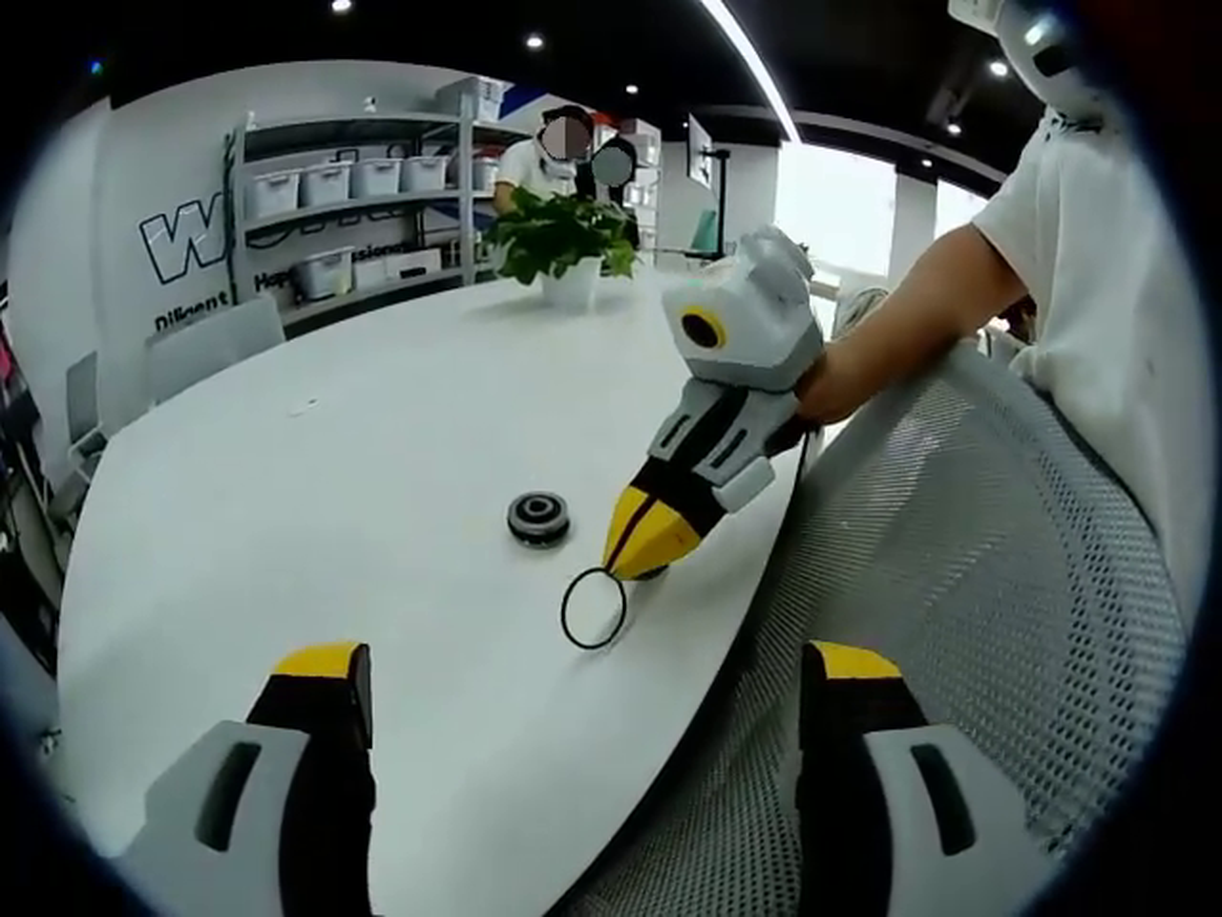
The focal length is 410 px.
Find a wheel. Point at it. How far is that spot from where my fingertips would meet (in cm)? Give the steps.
Where the fingertips would meet: at (615, 656), depth: about 11.6 cm
Wheel: at (537, 516), depth: about 27.0 cm
Ahead = object depth - fingertip depth = 27.0 - 11.6 = 15.4 cm
Right of the fingertips: about -4.8 cm
Down from the fingertips: about -2.5 cm
Total distance = sqrt(ahead^2 + right^2 + down^2) = sqrt(15.4^2 + (-4.8)^2 + (-2.5)^2) = 16.3 cm
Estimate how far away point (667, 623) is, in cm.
22.5
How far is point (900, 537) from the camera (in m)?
0.19
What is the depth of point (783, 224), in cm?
442.6
